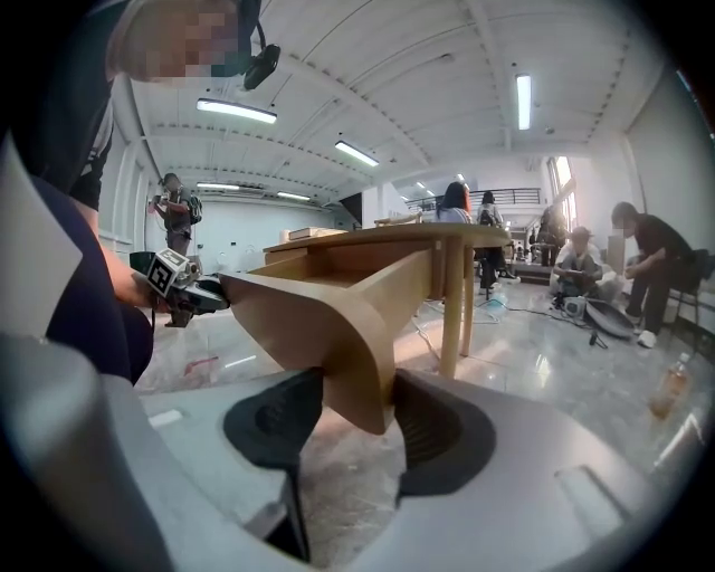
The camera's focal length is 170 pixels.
**Estimate the real-world distance between the surface at <365, 205> and the surface at <308, 173>. Reply in plain English.**
Around 2.07 m, point to point.

**distance from camera to the surface at <222, 154>? Reply in plain English.**
Estimated at 2.59 m.

**Tell me the distance from the viewpoint to the surface at <247, 343>. Reply in plain English.**
Close to 0.75 m.

